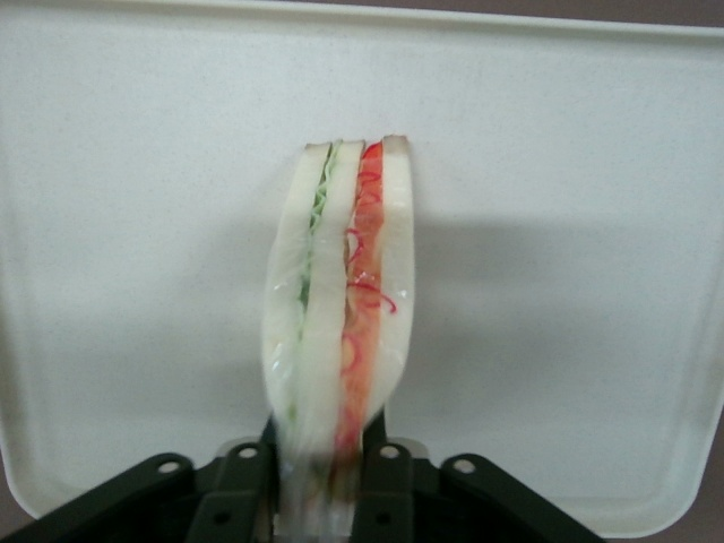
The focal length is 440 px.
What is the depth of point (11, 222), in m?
0.205
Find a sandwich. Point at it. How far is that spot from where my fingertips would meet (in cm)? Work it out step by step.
Where the fingertips would meet: at (332, 418), depth ≈ 16.3 cm
Sandwich: at (339, 304), depth ≈ 13.1 cm
Forward = object depth − fingertip depth = 13.1 − 16.3 = -3.2 cm
Right of the fingertips ≈ 0.5 cm
Down from the fingertips ≈ -4.4 cm
Total distance = √(forward² + right² + down²) = √((-3.2)² + 0.5² + (-4.4)²) = 5.5 cm
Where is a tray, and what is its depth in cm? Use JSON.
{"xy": [565, 225], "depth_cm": 21.1}
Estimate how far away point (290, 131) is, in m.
0.198
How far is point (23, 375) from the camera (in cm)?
22.6
